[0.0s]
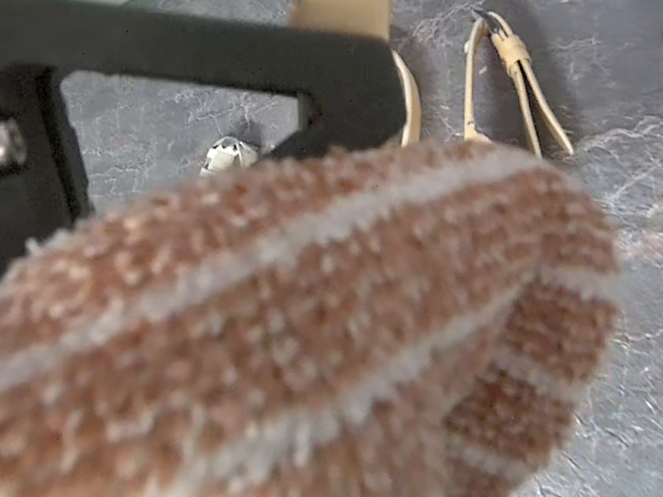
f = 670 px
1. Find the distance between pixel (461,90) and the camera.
Approximately 0.301 m.
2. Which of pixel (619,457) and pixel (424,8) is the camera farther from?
Pixel (424,8).
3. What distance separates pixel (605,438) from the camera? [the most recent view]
Approximately 0.266 m.
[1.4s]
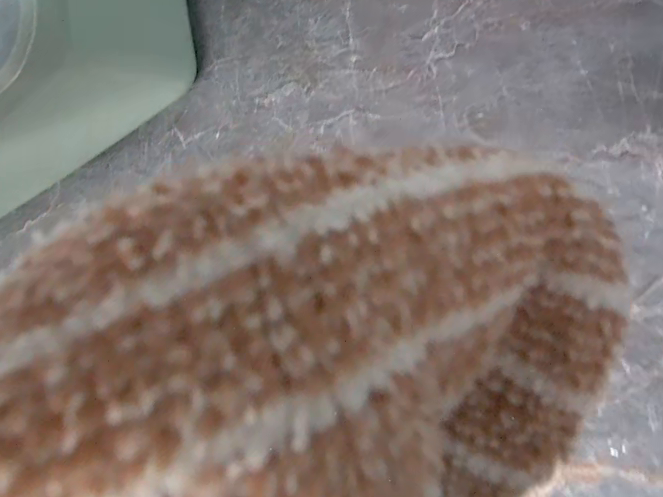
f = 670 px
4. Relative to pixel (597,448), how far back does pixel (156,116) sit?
Approximately 0.133 m.
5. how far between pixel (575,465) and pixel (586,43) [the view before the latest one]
Approximately 0.150 m.
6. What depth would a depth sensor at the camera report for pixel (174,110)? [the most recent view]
Approximately 0.360 m.
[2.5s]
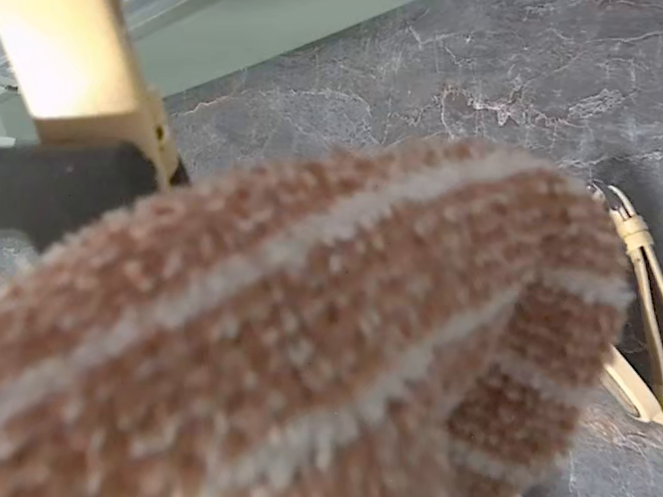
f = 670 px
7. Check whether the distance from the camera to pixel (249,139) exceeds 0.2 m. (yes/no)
Yes.
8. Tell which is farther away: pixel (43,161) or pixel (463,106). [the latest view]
Pixel (463,106).
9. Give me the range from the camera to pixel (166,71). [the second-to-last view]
Approximately 0.321 m.
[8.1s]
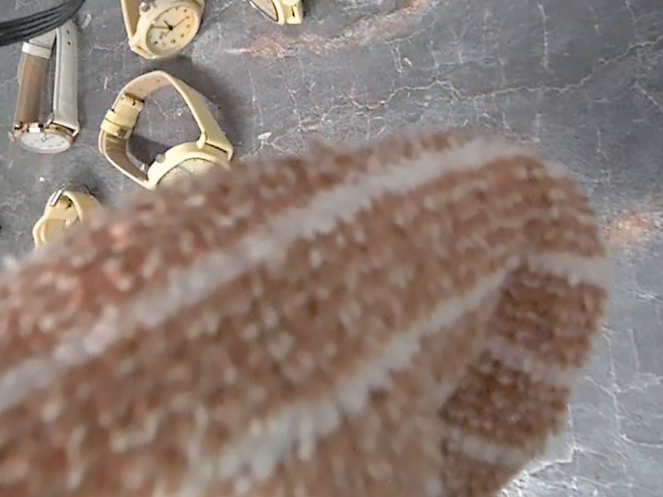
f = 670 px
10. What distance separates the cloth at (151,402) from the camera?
Approximately 0.051 m.
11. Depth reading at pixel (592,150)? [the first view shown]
Approximately 0.271 m.
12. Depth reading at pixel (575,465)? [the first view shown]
Approximately 0.271 m.
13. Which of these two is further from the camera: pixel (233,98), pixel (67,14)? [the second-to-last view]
Pixel (233,98).
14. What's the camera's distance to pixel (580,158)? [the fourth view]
Approximately 0.246 m.
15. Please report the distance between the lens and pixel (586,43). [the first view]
Approximately 0.273 m.
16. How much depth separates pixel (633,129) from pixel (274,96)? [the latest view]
Approximately 0.066 m.
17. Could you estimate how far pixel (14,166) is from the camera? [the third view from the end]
Approximately 0.364 m.
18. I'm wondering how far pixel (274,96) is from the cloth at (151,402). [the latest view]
Approximately 0.266 m.
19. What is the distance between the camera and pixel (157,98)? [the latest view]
Approximately 0.338 m.
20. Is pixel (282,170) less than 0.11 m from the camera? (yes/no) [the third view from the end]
Yes.
